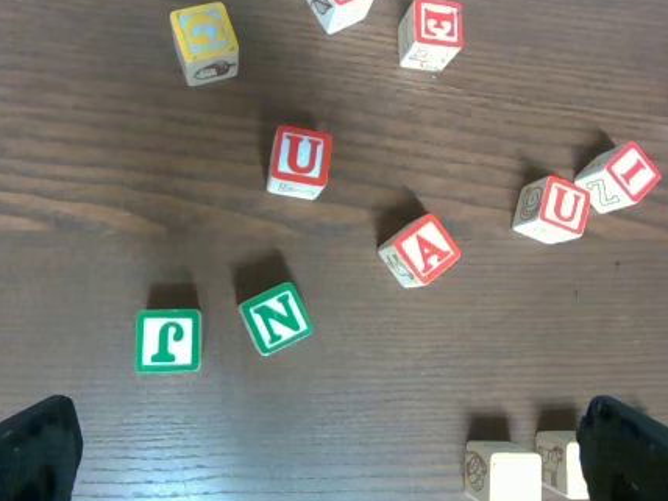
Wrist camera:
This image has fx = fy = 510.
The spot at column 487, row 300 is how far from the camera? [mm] approx. 318 mm
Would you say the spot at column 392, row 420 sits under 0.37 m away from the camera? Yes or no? yes
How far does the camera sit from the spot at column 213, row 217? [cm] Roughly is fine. approx. 29 cm
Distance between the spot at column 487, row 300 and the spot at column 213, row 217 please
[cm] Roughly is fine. approx. 18 cm
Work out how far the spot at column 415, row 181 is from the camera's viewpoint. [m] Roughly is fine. approx. 0.32 m
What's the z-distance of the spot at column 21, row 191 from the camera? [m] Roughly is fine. approx. 0.27 m
